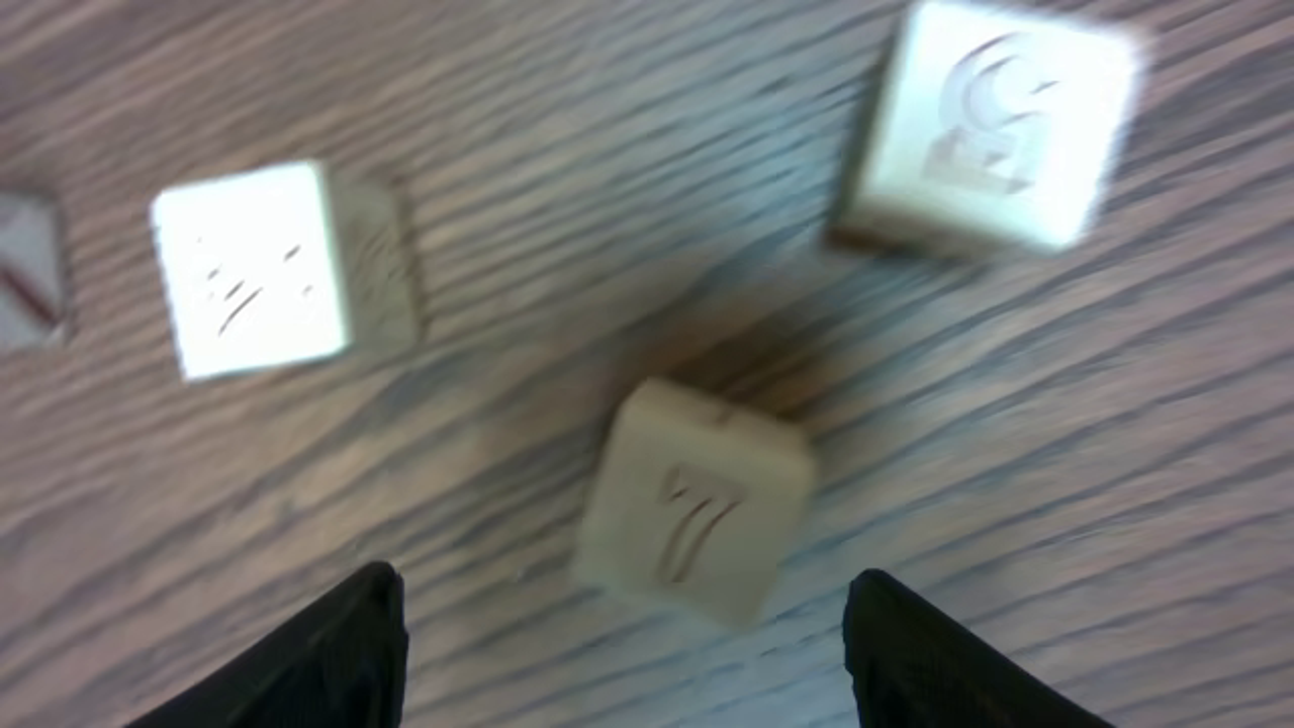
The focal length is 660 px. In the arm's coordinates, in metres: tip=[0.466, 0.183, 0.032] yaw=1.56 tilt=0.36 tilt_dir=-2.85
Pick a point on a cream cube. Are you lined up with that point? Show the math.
Cream cube: pixel (286, 265)
Going straight down, the gripper lands at: (648, 569)
Gap right in the picture ≈ -0.059 m
Gap up in the picture ≈ 0.048 m
Picture right, in the arm's axes = (cos(yaw), sin(yaw)) = (cos(1.56), sin(1.56)) = (0.011, 1.000)
Picture up, in the arm's axes = (-sin(yaw), cos(yaw)) = (-1.000, 0.011)
Move = gap right * picture right + gap up * picture up = -0.059 * (0.011, 1.000) + 0.048 * (-1.000, 0.011) = (-0.049, -0.058) m
New position = tip + move = (0.466, 0.183) + (-0.049, -0.058) = (0.417, 0.125) m
Distance to move = sqrt((-0.049)^2 + (-0.058)^2) = 0.076 m
Lined up (within 0.02 m)? 0.076 >= 0.02, so no
